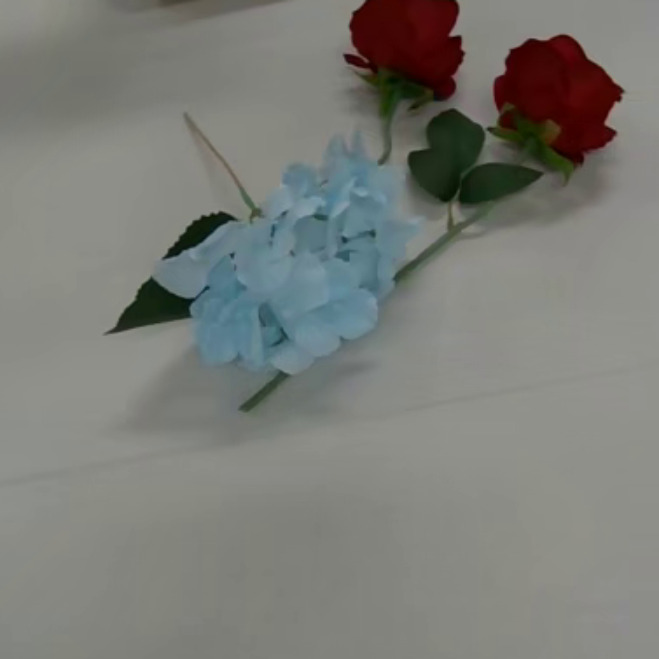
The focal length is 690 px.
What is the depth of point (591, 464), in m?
0.41
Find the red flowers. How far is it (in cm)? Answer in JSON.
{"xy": [409, 37], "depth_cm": 50.2}
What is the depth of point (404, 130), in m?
0.53
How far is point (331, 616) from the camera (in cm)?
38.5
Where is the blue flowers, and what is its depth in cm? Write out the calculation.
Pixel: (291, 271)
Endpoints: (264, 208), (343, 342)
Span in the image = sqrt((343 - 264)^2 + (342 - 208)^2) = 156 px
Physical span: about 8.8 cm
Depth = focal length * physical span / span in the image = 690 * 8.8 / 156 = 38.9 cm
